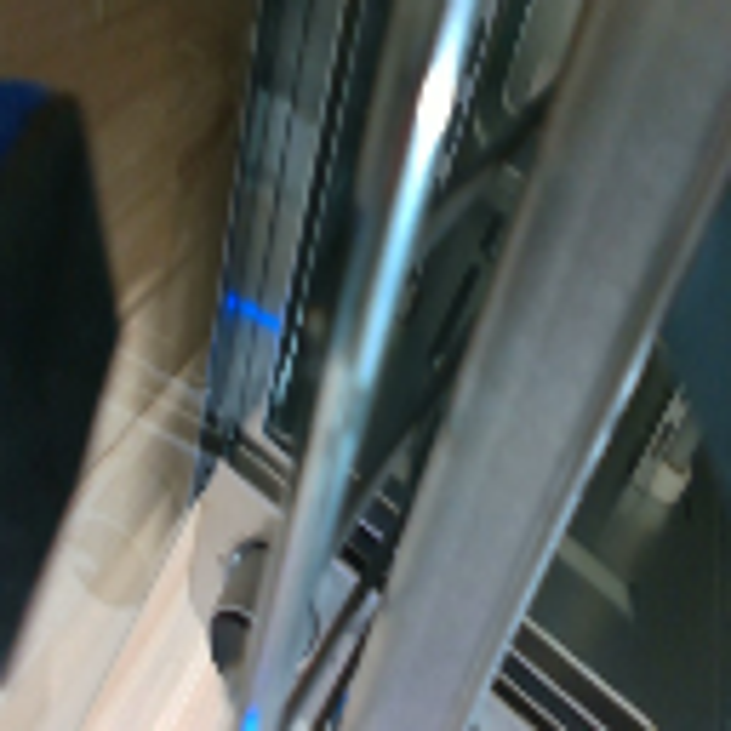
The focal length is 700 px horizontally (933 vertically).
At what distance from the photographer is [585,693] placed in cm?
23.5

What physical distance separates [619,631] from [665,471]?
0.229ft

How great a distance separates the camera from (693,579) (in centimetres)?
27.4

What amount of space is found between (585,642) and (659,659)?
27mm

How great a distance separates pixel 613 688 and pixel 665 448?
9.3 cm

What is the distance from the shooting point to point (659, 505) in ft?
0.97

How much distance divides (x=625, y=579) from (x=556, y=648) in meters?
0.04

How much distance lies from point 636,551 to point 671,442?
0.135 ft

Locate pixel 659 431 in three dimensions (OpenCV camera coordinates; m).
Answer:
(0.122, 0.021, 0.296)

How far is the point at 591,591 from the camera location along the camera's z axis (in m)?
0.26

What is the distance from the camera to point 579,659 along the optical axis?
0.776 ft

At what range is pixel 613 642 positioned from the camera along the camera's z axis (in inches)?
9.65

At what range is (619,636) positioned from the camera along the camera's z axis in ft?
0.81

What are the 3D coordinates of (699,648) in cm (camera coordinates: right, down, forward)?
(11.8, 7.5, 25.2)

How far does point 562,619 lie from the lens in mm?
245

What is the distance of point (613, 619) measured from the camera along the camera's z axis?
25.2cm

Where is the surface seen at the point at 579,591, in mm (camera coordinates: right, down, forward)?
(77, 61, 255)
